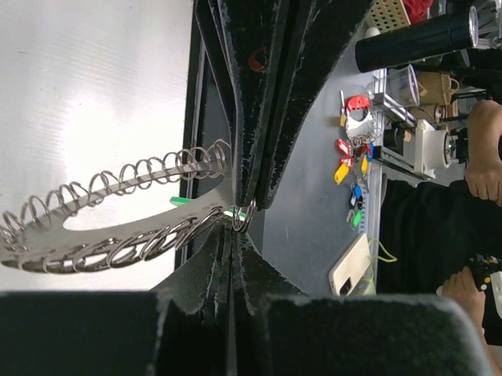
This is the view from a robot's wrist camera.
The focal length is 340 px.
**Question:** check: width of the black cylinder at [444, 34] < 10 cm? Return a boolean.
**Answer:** true

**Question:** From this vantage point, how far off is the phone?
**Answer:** 68.0 cm

